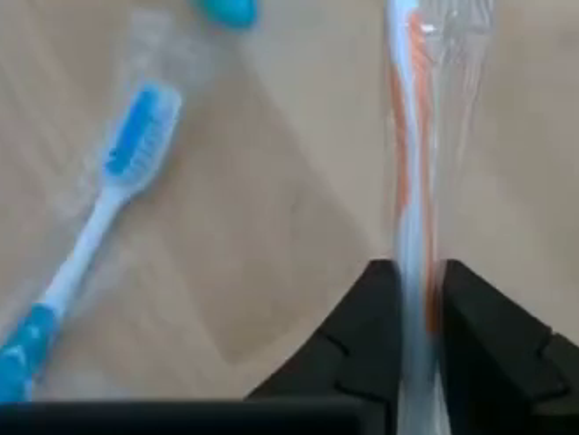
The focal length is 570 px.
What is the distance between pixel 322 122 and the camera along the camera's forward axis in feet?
0.56

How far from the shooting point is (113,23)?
0.18 metres

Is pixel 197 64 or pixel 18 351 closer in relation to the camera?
pixel 18 351

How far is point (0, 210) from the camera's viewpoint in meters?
0.16

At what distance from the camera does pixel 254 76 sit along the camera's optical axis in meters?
0.17

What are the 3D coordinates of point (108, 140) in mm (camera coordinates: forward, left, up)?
(168, 51, 22)

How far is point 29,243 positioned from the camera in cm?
16.1

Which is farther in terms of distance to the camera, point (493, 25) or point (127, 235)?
point (493, 25)

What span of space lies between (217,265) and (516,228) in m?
0.09

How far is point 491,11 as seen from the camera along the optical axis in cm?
18.5

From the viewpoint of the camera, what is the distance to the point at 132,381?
0.15 meters

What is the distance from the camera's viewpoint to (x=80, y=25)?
17.6 centimetres

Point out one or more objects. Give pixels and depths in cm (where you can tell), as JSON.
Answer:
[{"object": "wrapped white-and-orange toothbrush", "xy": [419, 43]}, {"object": "blue toothbrush", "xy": [81, 247], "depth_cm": 15.9}]

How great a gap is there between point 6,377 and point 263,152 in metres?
0.09

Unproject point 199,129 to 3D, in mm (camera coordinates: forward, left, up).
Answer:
(170, 26, 26)
